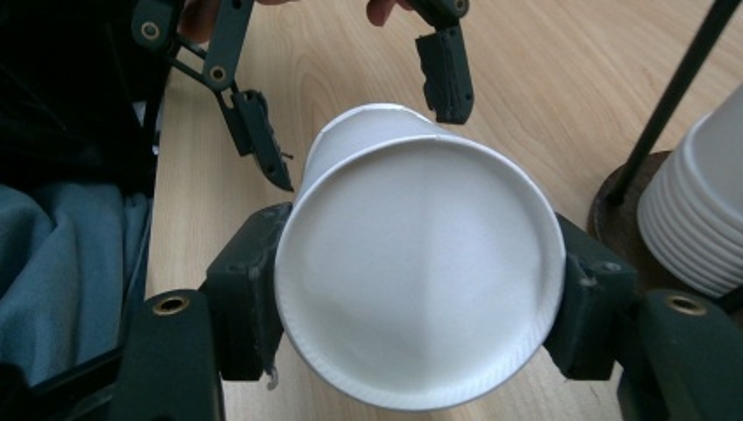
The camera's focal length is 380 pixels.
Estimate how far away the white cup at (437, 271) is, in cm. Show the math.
True size: about 5.6 cm
Edges: (288, 222), (556, 311)
Size in the image = sqrt((556 - 288)^2 + (311 - 222)^2) = 282 px
Depth = focal length * true size / size in the image = 380 * 5.6 / 282 = 7.5 cm
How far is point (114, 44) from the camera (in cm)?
30.3
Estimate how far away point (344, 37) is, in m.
0.334
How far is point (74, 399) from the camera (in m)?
0.061
